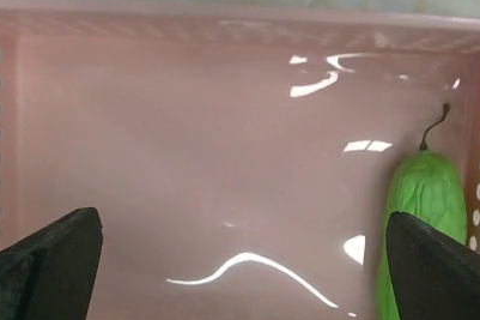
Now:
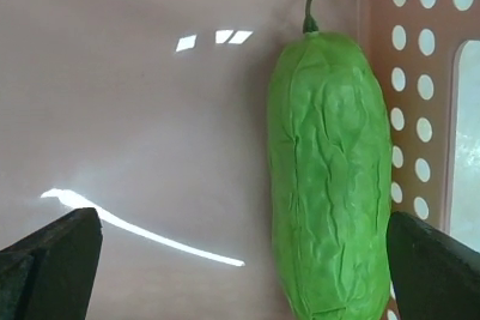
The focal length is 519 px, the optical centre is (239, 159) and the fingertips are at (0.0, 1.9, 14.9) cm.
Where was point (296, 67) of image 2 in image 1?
[408, 169]
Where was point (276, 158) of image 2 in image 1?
[387, 225]
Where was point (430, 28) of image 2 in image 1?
out of view
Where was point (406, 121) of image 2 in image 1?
out of view
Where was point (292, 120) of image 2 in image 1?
[401, 201]
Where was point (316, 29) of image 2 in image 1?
[427, 149]
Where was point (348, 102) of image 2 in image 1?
[437, 195]
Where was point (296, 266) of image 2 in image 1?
[387, 302]
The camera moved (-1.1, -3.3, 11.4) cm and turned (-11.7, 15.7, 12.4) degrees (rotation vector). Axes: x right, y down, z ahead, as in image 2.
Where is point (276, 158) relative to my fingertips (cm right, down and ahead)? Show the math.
Match in image 1: (387, 225)
Lens distortion: small
With the camera's turn undone = (387, 225) rotated by (11.7, -15.7, -12.4) degrees = (240, 101)
Parallax in y = 101 − 158 = -57 px
Pixels from centre = 101 − 159 = -58 px
Depth = (focal length × move down − pixels from centre × move ahead) / parallax = (519 × (-3.3) − (-58) × 11.4) / (-57) = (-1712.7 − (-661.2)) / (-57) = -1051.5 / (-57) = 18.4 cm
Right of the camera = (x − centre x) × depth / focal length = (276 − 239) × 18.4 / 519 = 1.3 cm
Down from the camera = (y − centre y) × depth / focal length = (158 − 159) × 18.4 / 519 = 0.0 cm
From the fingertips = (right, down, depth) − fingertips = (1.3, 0.0, 18.4) − (0.0, 1.9, 14.9) = (1.3, -1.9, 3.5) cm
Is that point where the fingertips would close? no
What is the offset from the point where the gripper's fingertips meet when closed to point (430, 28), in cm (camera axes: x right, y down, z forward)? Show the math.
Match in image 1: out of view, so can't triangulate
Depth by eye ≈ 16.2 cm
Right of the camera = (x − centre x) × depth / focal length = (430 − 239) × 16.2 / 519 = 6.0 cm
Down from the camera = (y − centre y) × depth / focal length = (28 − 159) × 16.2 / 519 = -4.1 cm
From the fingertips = (right, down, depth) − fingertips = (6.0, -4.1, 16.2) − (0.0, 1.9, 14.9) = (6.0, -6.0, 1.3) cm
Is that point where the fingertips would close? no
